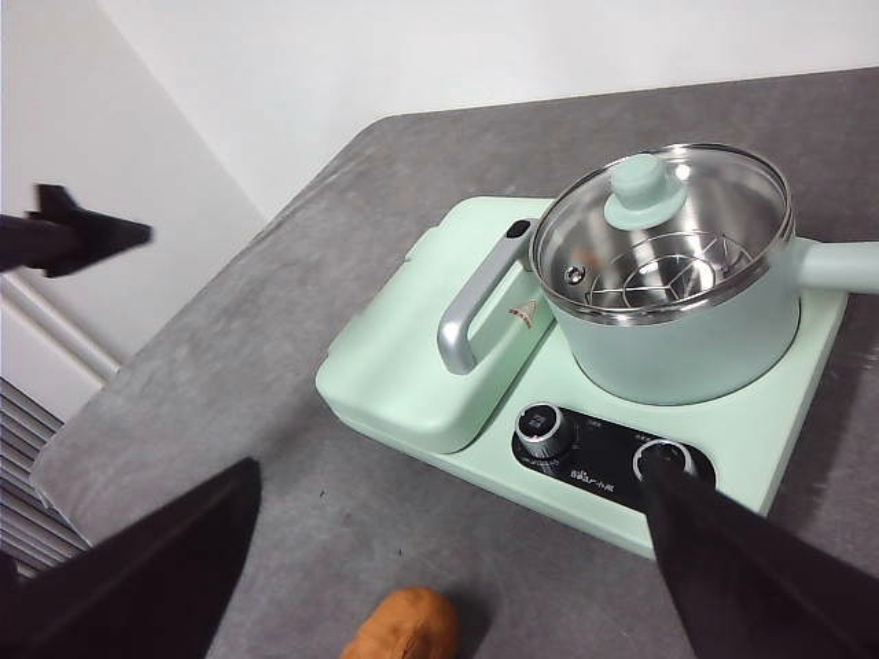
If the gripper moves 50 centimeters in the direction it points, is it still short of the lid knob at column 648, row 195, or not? no
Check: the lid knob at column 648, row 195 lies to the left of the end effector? no
